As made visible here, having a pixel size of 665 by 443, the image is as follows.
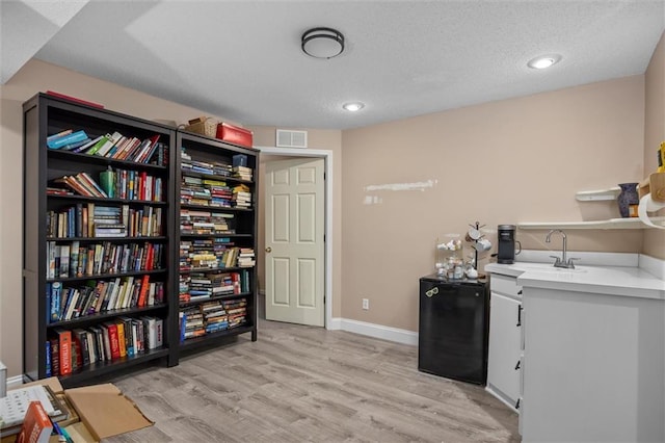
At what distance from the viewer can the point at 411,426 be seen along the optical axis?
2236 millimetres

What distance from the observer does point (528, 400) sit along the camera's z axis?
1.85 m

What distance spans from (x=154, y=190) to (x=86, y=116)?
74 cm

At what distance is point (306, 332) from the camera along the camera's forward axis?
4234 mm

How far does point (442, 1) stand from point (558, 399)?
2133 millimetres

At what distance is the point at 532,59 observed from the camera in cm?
250

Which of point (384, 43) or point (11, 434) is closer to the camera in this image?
point (11, 434)

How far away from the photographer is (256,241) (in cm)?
395

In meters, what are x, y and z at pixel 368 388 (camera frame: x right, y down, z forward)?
(0.28, 1.31, 2.77)

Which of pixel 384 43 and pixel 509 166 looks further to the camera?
pixel 509 166

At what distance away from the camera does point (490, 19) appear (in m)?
2.03

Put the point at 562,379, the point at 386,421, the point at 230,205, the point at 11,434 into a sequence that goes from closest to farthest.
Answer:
1. the point at 11,434
2. the point at 562,379
3. the point at 386,421
4. the point at 230,205

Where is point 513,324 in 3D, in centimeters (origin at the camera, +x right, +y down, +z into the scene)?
(128, 73, 250)

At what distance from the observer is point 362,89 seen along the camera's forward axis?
312 cm

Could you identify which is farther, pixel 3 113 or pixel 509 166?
pixel 509 166

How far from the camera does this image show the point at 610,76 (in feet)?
9.02

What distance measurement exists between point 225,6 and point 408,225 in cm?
270

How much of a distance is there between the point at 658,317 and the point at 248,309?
340 centimetres

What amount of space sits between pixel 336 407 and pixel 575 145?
2.82 metres

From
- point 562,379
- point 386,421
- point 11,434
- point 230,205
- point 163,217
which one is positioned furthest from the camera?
point 230,205

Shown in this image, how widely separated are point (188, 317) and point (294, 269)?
4.96 feet

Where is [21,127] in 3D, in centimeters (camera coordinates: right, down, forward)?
(-225, -68, 255)

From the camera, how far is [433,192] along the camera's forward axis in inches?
146
